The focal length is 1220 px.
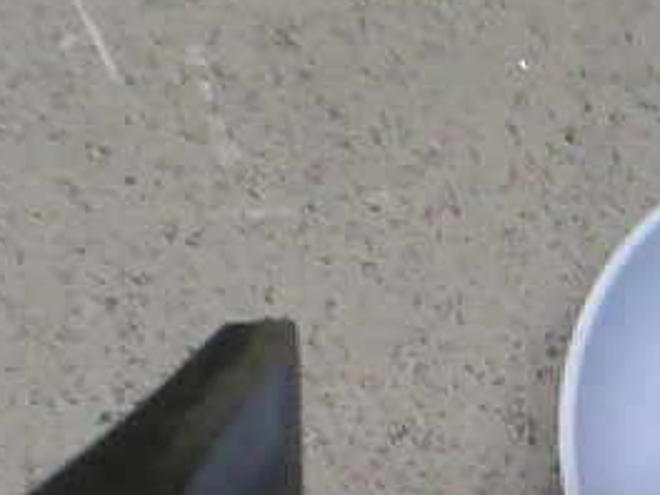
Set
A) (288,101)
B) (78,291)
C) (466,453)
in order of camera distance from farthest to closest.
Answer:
(288,101)
(78,291)
(466,453)

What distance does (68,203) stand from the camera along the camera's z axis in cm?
32.9

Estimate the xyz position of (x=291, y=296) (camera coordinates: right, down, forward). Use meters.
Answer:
(-0.009, 0.012, 0.308)

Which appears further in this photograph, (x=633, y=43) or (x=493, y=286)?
(x=633, y=43)

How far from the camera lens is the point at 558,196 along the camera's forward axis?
12.27 inches

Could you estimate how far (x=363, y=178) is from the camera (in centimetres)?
32.2

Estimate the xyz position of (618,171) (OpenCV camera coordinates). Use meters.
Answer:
(0.075, -0.019, 0.313)

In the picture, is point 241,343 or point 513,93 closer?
point 241,343

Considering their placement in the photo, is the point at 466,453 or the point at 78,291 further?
the point at 78,291

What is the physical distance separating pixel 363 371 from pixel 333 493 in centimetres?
2.9

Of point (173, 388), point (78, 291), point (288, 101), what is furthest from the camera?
point (288, 101)

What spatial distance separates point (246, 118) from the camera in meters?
0.336

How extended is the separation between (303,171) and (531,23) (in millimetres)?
79

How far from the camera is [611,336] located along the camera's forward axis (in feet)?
0.790

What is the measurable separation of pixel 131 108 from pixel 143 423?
0.254 meters

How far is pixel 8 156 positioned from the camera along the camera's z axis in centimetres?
33.9

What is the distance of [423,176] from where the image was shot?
1.050 feet

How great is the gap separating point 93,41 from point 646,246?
183 millimetres

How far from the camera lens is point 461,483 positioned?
0.279 m

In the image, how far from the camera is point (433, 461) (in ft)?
0.926

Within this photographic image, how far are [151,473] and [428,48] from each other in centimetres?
26.4

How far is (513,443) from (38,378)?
0.112 meters

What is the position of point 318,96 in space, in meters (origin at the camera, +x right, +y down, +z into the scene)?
(-0.003, -0.041, 0.337)
